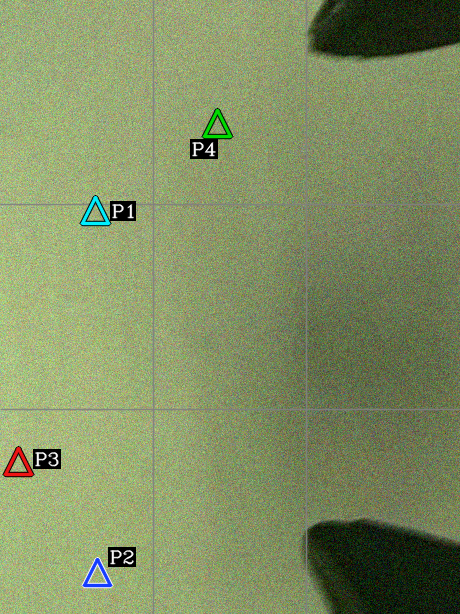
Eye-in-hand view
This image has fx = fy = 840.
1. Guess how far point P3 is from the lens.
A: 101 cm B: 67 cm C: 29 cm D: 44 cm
C
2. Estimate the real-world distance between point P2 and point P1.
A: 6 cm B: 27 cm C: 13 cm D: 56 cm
C
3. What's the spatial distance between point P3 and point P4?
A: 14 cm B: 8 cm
A
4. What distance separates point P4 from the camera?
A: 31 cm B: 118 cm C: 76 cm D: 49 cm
A
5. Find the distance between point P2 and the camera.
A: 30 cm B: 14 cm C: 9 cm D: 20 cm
A
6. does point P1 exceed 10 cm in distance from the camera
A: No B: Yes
B
